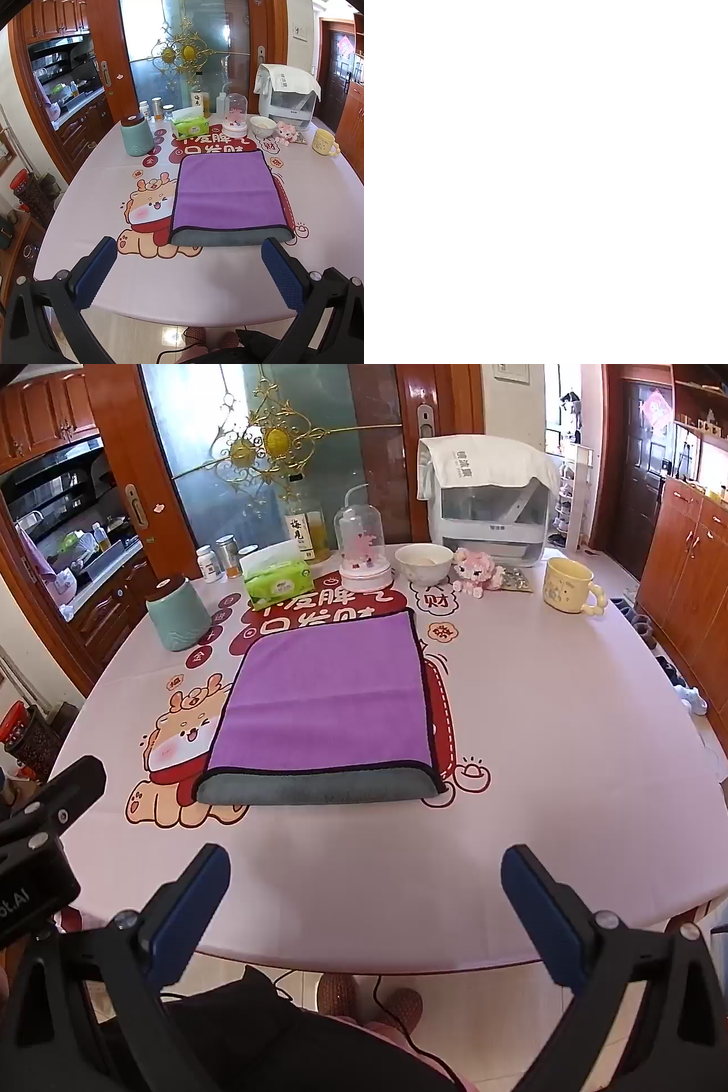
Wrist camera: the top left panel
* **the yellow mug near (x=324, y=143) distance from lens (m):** 0.500
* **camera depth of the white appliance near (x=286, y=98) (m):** 0.591
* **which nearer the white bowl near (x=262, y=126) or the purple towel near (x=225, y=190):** purple towel
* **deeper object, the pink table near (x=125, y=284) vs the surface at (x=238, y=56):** surface at (x=238, y=56)
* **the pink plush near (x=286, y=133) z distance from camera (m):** 0.571
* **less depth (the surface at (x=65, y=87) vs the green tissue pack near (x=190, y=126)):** green tissue pack near (x=190, y=126)
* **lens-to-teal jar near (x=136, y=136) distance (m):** 0.567
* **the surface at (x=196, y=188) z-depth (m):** 0.477
